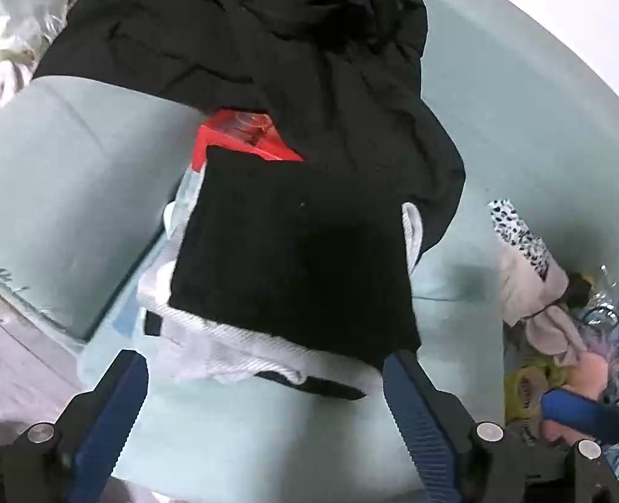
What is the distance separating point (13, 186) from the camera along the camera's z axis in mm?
284

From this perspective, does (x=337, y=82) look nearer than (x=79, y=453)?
No

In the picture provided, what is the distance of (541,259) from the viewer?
22.22 inches

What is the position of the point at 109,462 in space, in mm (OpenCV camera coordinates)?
(-48, 53, 73)

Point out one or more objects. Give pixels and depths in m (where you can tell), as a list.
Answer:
- folded black garment (300, 258)
- pale green sofa (546, 154)
- red box (245, 138): 0.393 m

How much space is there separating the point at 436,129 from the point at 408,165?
54 mm

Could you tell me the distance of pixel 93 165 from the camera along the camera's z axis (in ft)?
1.09

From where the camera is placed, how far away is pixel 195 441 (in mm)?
318

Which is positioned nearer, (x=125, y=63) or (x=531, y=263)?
(x=125, y=63)

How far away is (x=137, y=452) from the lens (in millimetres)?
311

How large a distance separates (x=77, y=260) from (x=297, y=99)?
0.924 ft

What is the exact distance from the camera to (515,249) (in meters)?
0.56

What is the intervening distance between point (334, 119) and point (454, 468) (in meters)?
0.35

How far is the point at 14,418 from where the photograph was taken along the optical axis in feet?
2.03

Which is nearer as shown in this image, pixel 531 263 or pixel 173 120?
pixel 173 120

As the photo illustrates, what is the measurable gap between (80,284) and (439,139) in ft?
1.36

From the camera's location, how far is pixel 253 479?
0.32m

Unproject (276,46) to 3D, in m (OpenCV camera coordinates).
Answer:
(-0.029, -0.205, 0.338)
